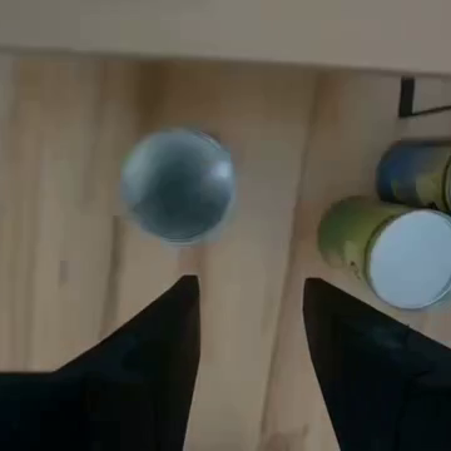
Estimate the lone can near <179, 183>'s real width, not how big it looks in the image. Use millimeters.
66 mm
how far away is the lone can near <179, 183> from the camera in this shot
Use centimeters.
23.6 cm
